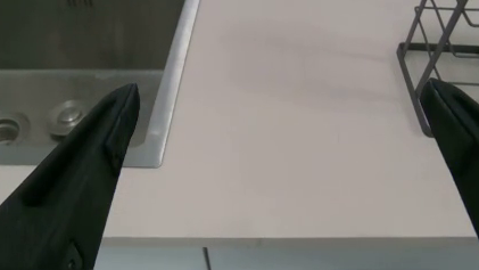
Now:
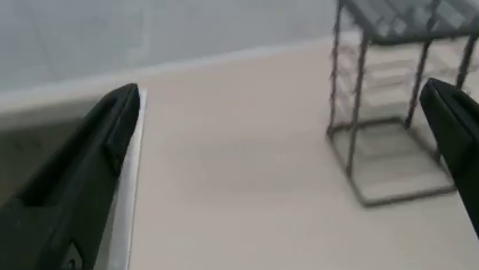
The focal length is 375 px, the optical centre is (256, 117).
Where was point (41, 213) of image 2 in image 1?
on the gripper
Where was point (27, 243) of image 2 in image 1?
on the gripper
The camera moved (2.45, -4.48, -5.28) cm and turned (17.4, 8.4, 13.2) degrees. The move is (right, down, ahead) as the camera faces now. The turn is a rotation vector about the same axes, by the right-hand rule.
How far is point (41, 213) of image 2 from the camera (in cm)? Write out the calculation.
Match in image 1: it moves with the camera, so can't triangulate
Depth: about 7.7 cm
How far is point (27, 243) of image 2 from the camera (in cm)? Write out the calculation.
Match in image 1: it moves with the camera, so can't triangulate
Depth: about 7.1 cm
